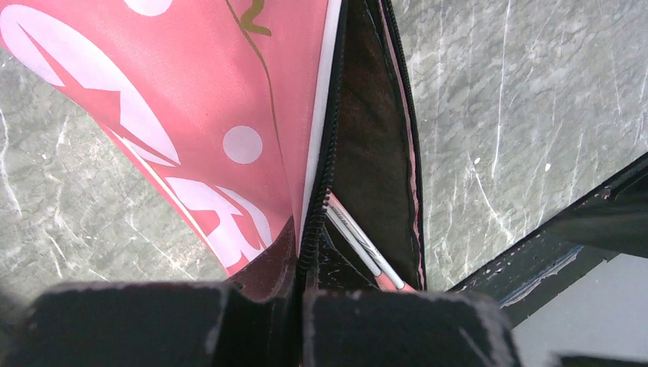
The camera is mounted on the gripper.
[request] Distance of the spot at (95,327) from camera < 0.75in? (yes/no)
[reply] No
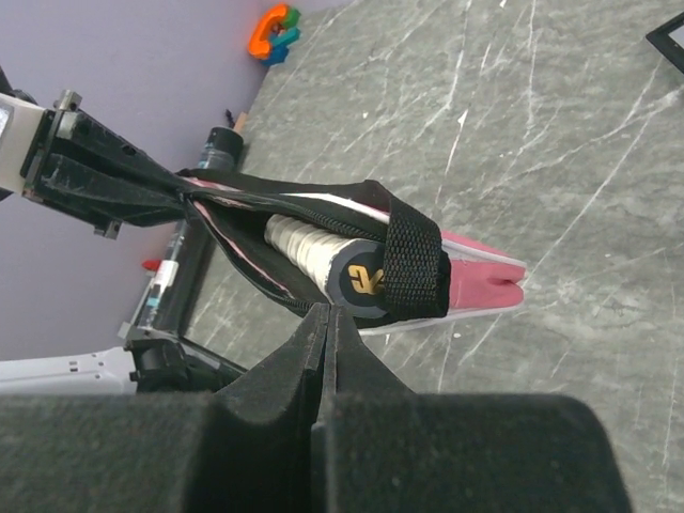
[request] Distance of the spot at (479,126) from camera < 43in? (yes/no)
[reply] Yes
